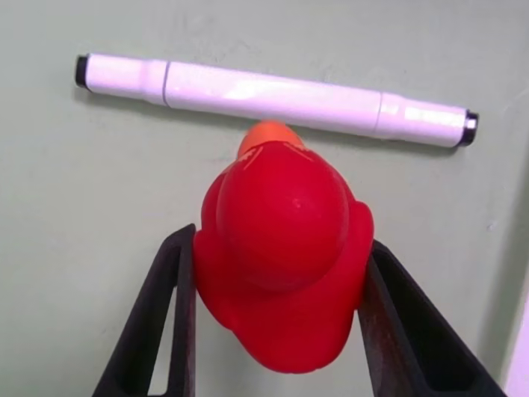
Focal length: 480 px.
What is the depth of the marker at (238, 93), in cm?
17.7
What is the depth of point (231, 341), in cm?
19.5
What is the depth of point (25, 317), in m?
0.203
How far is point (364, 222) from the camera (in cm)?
10.9
